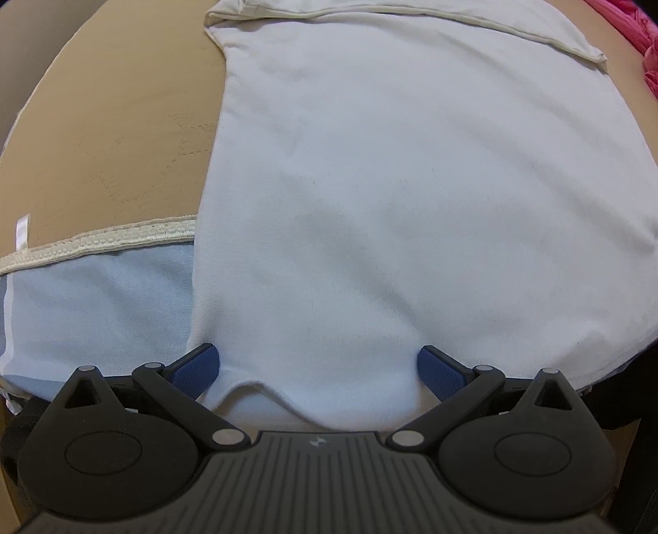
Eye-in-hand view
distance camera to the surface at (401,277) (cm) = 14.1
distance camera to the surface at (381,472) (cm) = 4.6
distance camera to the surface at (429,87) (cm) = 16.3
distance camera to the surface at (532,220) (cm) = 14.1
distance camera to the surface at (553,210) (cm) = 14.2
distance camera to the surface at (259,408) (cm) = 12.9
